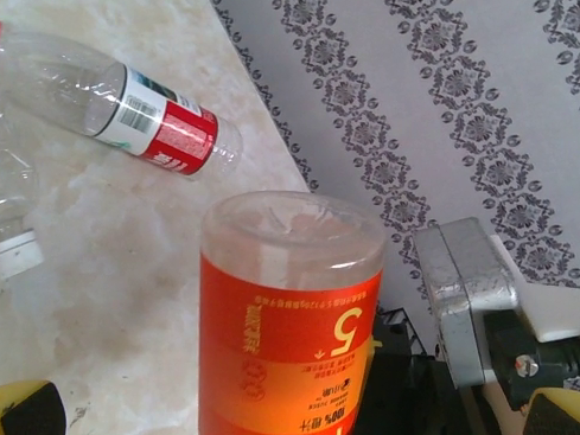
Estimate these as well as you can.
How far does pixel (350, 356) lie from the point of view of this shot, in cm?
13.6 cm.
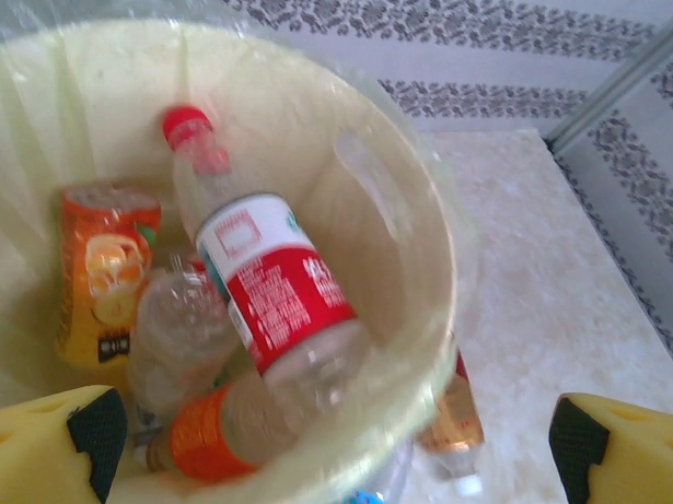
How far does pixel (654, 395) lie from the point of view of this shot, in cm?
63.0 cm.
